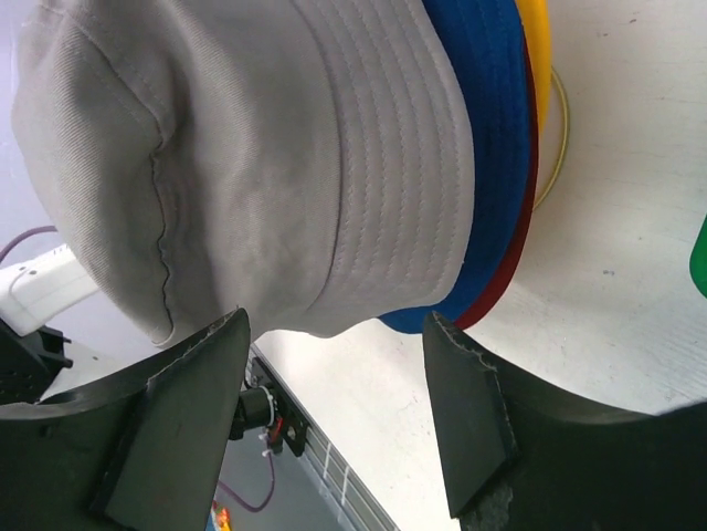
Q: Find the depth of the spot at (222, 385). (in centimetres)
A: Its depth is about 11.8 centimetres.
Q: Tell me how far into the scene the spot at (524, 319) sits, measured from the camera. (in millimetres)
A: About 324 millimetres.
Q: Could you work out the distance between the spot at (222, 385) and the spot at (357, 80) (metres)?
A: Around 0.118 metres, point to point.
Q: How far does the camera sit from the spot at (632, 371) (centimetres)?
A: Roughly 26.2 centimetres.
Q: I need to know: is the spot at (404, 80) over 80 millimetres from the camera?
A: Yes
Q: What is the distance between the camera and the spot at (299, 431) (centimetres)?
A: Approximately 64.9 centimetres.
